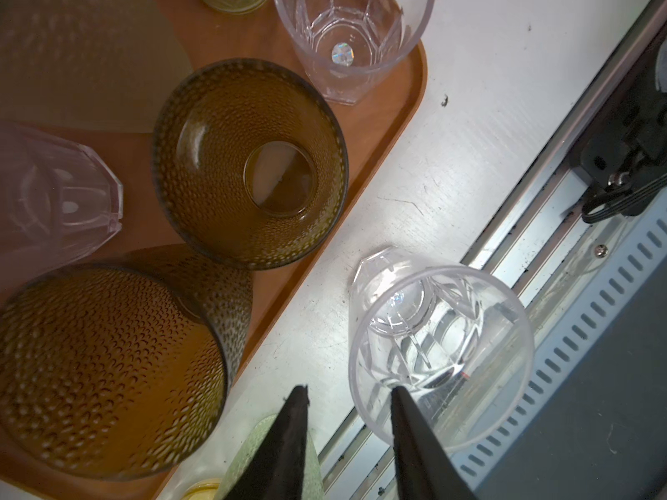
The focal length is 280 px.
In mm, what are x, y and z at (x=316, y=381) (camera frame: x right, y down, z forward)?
(-12, 94, 216)

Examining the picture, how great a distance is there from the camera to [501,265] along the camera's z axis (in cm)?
20.5

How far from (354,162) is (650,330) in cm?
27.4

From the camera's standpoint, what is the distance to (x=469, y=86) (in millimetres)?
182

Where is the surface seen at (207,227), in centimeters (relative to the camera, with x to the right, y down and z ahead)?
(-5.4, -0.9, 12.4)

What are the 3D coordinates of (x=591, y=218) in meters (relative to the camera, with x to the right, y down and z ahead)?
(0.178, -0.020, 0.183)

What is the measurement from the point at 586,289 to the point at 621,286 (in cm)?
3.0

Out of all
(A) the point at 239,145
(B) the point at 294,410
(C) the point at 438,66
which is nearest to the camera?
(B) the point at 294,410

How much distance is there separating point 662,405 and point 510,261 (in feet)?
0.637

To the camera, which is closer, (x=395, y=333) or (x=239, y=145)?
(x=239, y=145)

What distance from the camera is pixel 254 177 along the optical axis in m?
0.177

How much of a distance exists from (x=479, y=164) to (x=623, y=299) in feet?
0.523

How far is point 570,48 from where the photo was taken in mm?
179

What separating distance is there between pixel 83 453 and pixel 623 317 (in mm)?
343

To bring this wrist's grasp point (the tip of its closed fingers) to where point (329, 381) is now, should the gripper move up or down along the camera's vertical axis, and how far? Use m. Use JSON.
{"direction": "down", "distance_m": 0.044}

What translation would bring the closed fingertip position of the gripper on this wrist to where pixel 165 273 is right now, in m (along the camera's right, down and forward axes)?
(-0.062, -0.042, 0.005)

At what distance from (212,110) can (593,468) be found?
1.261 ft

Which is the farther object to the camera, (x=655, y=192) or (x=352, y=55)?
(x=655, y=192)

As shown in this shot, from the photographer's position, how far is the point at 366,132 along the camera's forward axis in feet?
0.596

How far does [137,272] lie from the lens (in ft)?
0.307

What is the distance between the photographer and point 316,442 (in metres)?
0.226

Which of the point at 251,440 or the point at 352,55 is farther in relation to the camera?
the point at 251,440

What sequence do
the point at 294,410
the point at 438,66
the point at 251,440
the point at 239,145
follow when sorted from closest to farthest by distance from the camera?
the point at 294,410
the point at 239,145
the point at 438,66
the point at 251,440

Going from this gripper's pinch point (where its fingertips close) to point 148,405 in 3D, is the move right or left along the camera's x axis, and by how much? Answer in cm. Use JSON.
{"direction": "left", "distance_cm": 8.8}

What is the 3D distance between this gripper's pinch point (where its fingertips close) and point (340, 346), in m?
0.119

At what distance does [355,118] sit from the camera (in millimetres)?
180

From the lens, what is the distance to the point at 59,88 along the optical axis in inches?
3.72
